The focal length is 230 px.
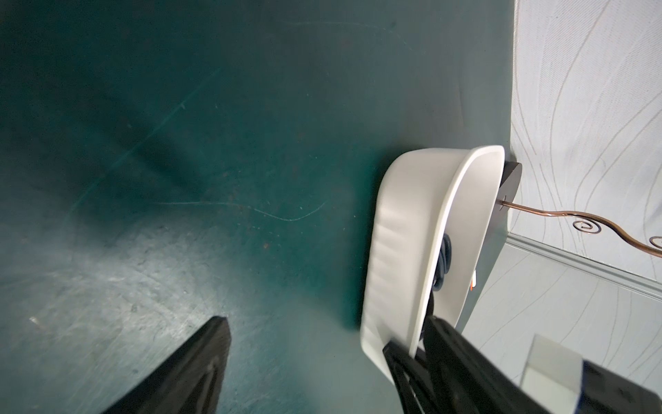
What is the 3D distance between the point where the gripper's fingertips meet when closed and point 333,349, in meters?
0.18

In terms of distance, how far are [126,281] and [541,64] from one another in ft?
1.82

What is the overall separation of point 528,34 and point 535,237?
622mm

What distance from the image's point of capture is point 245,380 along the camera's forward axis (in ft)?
0.58

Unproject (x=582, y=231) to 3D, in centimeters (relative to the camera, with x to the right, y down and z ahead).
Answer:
(67.3, 7.4, 61.0)

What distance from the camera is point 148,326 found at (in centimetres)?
12.2

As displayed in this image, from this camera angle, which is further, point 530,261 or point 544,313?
point 530,261

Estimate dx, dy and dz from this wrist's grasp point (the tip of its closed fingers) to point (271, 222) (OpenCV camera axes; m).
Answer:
(-0.038, -0.038, 0.058)

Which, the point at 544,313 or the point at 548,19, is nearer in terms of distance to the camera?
the point at 548,19

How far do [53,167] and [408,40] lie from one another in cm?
22.9

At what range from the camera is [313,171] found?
0.542 feet

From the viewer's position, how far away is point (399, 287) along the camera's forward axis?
0.19 m

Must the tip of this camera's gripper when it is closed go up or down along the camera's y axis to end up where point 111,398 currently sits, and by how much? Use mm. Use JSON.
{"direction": "down", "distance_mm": 45}

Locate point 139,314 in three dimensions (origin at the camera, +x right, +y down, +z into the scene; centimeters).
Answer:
(-9.6, 5.3, 11.7)

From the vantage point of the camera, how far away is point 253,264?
0.504ft

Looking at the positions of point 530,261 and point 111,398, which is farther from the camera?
point 530,261

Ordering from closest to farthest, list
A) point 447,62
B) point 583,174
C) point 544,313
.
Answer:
point 447,62 → point 583,174 → point 544,313

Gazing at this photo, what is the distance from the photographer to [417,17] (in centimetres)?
19.2

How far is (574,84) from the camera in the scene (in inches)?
14.32

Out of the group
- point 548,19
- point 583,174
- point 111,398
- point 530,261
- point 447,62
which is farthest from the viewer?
point 530,261

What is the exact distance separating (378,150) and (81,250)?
19.4cm

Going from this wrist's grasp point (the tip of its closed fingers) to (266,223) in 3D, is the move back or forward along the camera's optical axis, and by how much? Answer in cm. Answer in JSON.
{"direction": "forward", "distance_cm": 5.6}

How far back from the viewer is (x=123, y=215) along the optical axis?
102mm

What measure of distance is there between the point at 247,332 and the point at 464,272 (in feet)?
0.91

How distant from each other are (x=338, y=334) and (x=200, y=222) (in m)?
0.19

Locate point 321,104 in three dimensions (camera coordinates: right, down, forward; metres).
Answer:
(-0.005, -0.060, 0.153)

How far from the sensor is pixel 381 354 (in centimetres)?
21.9
